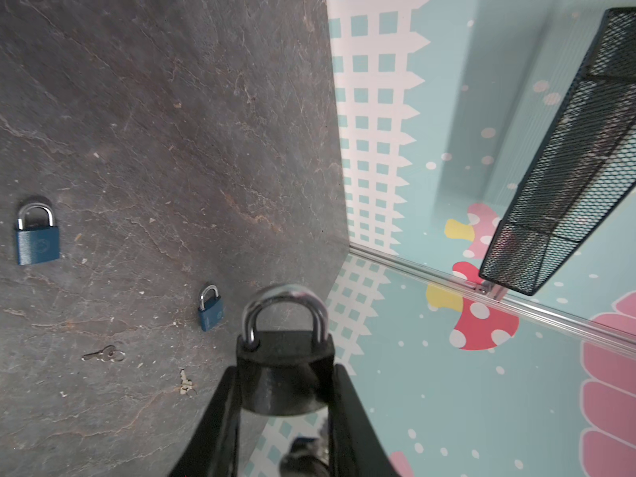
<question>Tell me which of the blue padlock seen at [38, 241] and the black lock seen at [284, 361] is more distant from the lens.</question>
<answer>blue padlock</answer>
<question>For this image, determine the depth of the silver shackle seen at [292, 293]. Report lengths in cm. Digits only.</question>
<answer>8.1</answer>
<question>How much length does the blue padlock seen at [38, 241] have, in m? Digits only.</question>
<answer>0.042</answer>
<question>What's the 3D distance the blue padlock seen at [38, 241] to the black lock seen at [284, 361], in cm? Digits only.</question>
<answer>21.4</answer>
